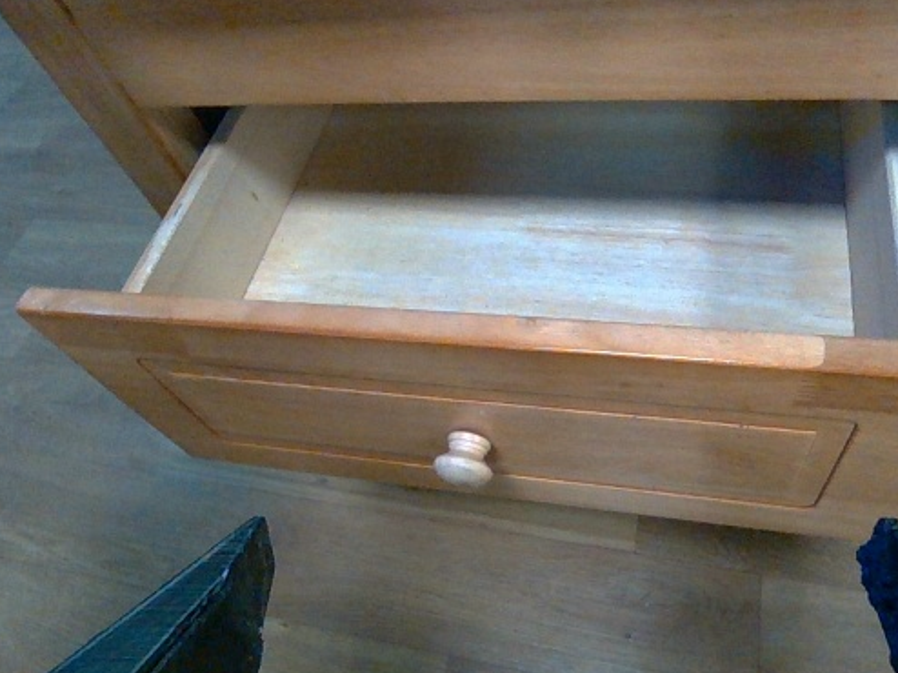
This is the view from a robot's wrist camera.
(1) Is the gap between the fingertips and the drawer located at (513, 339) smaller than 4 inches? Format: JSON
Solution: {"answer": false}
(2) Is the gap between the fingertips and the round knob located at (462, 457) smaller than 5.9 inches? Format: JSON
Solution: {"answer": false}
